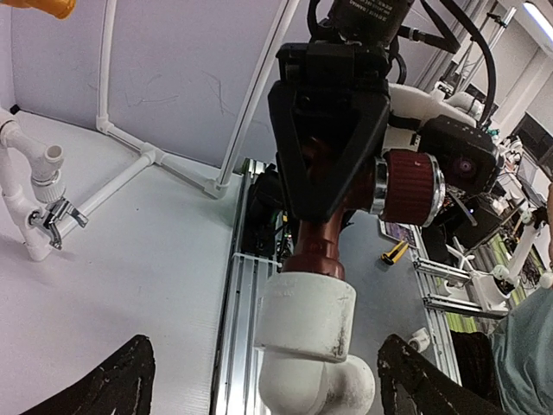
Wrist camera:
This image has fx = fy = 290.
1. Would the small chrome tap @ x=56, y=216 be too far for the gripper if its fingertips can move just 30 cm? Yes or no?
yes
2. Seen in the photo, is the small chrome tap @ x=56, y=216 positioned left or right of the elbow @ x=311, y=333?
left
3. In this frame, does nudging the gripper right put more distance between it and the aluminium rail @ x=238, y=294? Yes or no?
yes
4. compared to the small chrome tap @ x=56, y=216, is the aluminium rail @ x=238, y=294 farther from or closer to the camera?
farther
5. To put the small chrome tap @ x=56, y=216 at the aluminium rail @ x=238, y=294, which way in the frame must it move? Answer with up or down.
down
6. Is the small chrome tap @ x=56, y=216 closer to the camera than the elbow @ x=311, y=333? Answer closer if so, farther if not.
farther
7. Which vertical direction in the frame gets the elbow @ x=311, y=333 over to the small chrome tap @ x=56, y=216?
up
